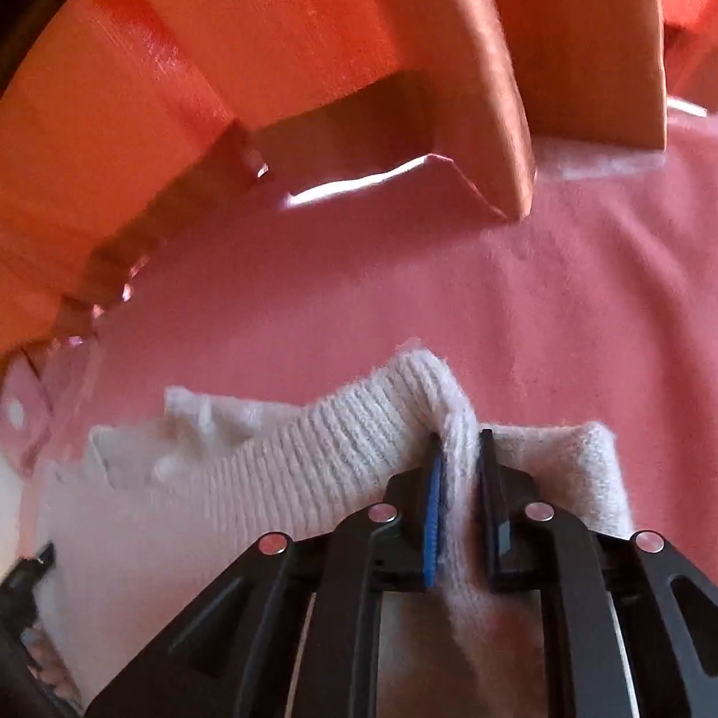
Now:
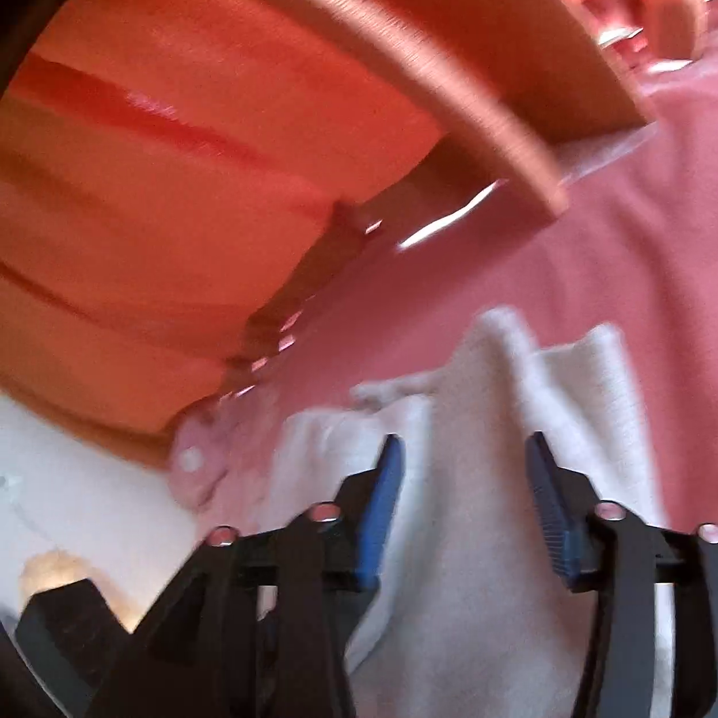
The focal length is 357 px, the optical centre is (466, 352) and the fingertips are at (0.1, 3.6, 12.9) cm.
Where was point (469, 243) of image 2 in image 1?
[377, 221]
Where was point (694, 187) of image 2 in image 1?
out of view
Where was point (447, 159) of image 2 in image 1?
[388, 102]
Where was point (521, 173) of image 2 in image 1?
[508, 149]
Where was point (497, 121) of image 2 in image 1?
[502, 73]
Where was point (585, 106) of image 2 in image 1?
[598, 98]
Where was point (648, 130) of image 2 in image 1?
[658, 159]
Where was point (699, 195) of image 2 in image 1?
out of view
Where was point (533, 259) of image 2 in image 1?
[474, 266]
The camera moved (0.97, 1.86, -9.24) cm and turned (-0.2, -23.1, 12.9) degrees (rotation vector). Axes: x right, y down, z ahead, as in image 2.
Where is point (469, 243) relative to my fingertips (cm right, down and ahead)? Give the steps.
In image 1: (377, 221)
Lens distortion: too large to triangulate
Depth: about 30.6 cm
Right of the camera: about 0.3 cm
Down from the camera: about -9.7 cm
Offset = (right, down, depth) - fingertips = (0.3, -9.7, 30.6) - (0.1, 3.6, 12.9) = (0.2, -13.3, 17.7) cm
Would closing now pinch that exact spot? no
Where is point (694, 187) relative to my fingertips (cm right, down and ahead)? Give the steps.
In image 1: out of view, so can't triangulate
Depth: about 17.1 cm
Right of the camera: about 14.2 cm
Down from the camera: about -10.3 cm
Offset = (right, down, depth) - fingertips = (14.2, -10.3, 17.1) - (0.1, 3.6, 12.9) = (14.1, -13.9, 4.2) cm
Would closing now pinch that exact spot? no
